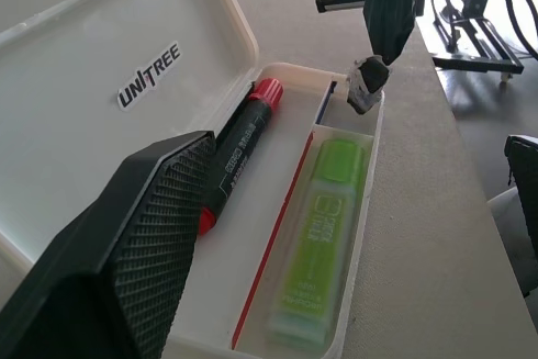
Left/right direction to push the green marker at pixel (302, 320) to the lid: left.
Measured against the lid, the red marker at pixel (231, 157) falls to the right in the image.
The green marker at pixel (302, 320) is the target; the vertical direction the lid needs to travel in the image is down.
Toward the lid, the red marker at pixel (231, 157) must move in the image in this vertical direction: up.
